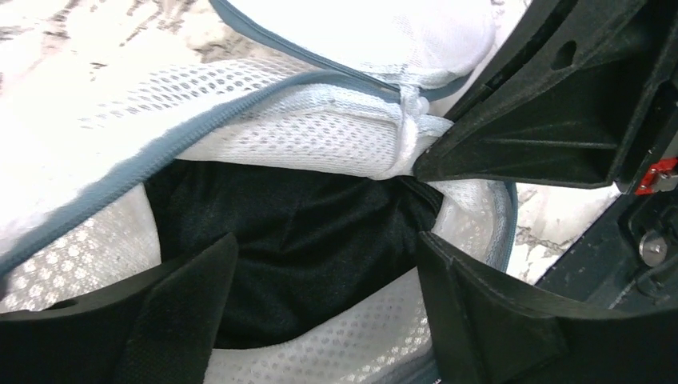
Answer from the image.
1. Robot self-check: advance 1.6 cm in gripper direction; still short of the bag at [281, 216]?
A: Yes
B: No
A
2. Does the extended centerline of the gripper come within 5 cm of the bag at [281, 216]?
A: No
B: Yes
B
